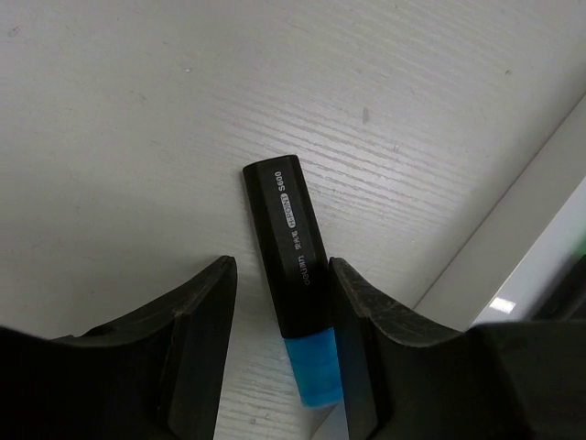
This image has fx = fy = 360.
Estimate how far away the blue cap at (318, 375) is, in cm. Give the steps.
Real span ≈ 3.0 cm
Edges: (308, 336), (326, 406)
Apparent span = √((326 - 308)² + (406 - 336)²) = 72 px
Distance from the camera = focal length · real span / apparent span = 360 · 3.0 / 72 = 15.0 cm
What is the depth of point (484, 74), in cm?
17.2
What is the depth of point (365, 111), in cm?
16.2
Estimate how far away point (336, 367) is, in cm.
14.6
